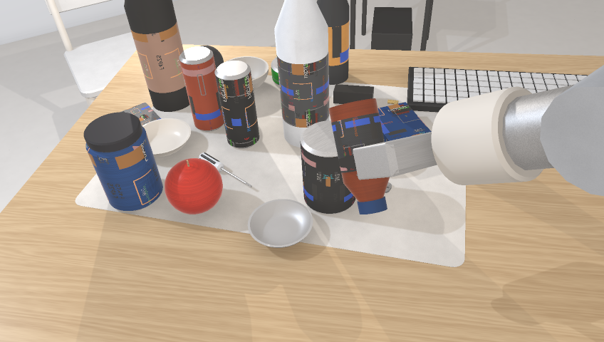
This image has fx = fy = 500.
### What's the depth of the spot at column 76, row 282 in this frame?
approx. 24.2 inches

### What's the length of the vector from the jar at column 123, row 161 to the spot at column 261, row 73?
approx. 15.2 inches

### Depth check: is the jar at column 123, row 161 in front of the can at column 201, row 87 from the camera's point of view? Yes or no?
yes

